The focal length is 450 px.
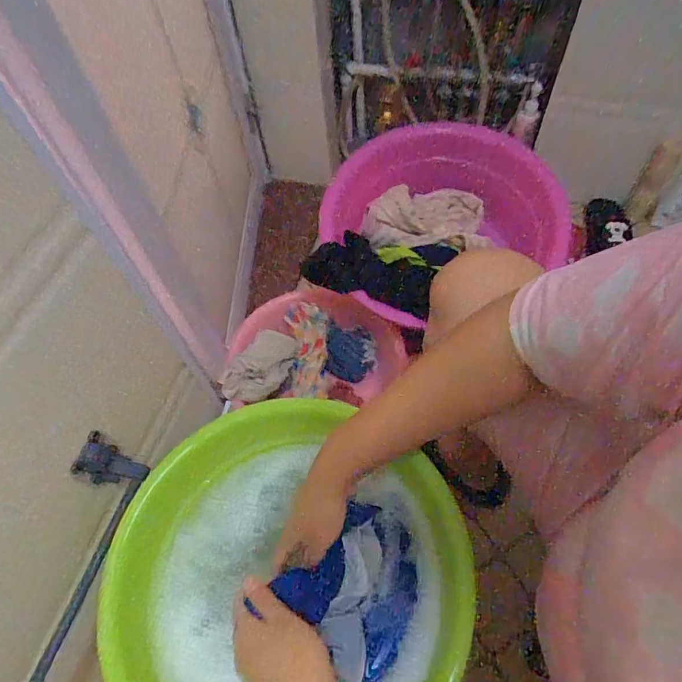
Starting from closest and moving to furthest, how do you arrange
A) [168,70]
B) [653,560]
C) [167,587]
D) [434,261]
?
[653,560] < [167,587] < [168,70] < [434,261]

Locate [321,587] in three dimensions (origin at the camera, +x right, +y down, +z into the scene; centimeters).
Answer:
(-2.0, 24.3, 43.6)

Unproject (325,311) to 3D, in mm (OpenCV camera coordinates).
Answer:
(-32, -59, 908)

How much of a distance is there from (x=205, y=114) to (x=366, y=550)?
0.676m

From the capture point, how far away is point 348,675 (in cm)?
39.1

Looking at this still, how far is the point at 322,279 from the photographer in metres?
0.876

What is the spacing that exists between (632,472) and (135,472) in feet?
1.737

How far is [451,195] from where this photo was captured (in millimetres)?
912

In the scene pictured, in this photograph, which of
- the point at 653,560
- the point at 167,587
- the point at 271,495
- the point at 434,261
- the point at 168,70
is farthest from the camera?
the point at 434,261

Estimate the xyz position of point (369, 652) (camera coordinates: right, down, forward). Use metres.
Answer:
(0.026, 0.286, 0.404)

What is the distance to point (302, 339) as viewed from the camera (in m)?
0.875

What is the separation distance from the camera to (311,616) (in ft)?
1.382

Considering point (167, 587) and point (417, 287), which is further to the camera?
point (417, 287)

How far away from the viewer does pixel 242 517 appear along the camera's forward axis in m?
0.497

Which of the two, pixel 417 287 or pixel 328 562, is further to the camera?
pixel 417 287

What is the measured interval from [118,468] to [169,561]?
12.9 centimetres

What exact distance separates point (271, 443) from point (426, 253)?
19.63 inches

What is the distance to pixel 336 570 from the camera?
44.4cm

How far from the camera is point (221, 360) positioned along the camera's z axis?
780mm

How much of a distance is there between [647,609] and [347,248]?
26.88 inches

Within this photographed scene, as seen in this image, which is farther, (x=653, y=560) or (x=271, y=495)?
(x=271, y=495)

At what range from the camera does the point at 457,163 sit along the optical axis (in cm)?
90.5

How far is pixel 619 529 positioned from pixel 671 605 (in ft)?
0.215
